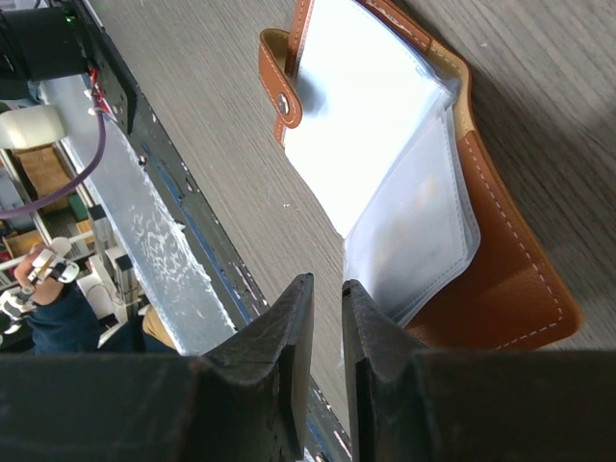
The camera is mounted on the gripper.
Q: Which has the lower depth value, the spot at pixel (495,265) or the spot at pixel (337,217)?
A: the spot at pixel (495,265)
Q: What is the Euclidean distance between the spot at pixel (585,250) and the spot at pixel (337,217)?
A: 103 mm
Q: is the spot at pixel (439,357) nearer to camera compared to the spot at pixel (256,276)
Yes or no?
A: yes
